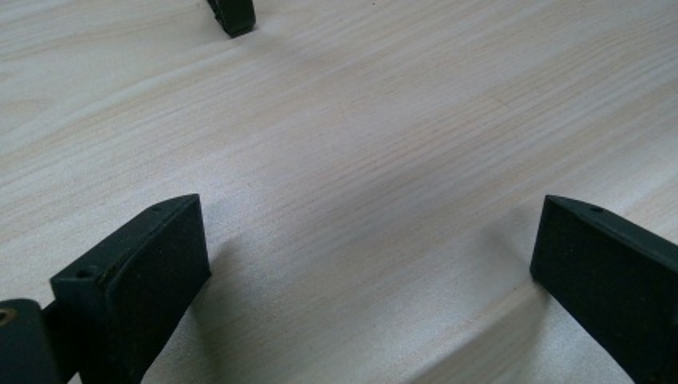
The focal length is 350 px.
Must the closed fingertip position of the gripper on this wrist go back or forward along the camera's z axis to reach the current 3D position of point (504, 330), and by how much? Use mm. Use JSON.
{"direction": "back", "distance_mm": 20}

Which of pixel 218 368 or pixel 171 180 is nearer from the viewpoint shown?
pixel 218 368

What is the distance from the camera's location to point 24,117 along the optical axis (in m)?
0.124

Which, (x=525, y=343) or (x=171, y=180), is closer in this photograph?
(x=525, y=343)

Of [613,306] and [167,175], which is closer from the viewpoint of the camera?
[613,306]

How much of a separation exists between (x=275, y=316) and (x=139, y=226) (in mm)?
44

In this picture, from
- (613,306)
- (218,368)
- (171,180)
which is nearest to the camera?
(613,306)

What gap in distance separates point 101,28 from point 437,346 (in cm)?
17.4

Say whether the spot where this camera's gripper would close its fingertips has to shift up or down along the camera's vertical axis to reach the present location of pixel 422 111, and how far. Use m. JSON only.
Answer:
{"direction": "up", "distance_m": 0.037}

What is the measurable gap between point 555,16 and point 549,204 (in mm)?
114

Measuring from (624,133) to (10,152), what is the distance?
0.212 meters

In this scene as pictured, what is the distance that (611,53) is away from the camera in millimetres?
138

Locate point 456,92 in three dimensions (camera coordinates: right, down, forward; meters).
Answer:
(0.044, -0.037, 0.129)

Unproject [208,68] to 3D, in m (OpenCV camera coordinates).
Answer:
(-0.051, -0.048, 0.134)

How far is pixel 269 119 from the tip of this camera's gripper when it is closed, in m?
0.049

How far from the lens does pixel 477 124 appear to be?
123mm

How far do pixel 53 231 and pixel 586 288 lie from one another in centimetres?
14.2

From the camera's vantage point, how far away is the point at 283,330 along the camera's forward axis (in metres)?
0.094

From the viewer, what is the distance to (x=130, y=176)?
0.114m

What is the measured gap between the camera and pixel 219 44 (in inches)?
5.48

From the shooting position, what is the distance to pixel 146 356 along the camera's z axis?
65mm

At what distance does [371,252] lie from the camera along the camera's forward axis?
0.339 ft

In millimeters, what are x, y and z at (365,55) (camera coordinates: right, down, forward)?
(10, -54, 137)

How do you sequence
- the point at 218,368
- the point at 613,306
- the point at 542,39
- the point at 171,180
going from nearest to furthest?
the point at 613,306
the point at 218,368
the point at 171,180
the point at 542,39

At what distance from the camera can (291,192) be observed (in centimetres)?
11.1

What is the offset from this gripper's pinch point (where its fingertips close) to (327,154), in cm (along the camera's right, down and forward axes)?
(-1.4, -2.0, 0.4)
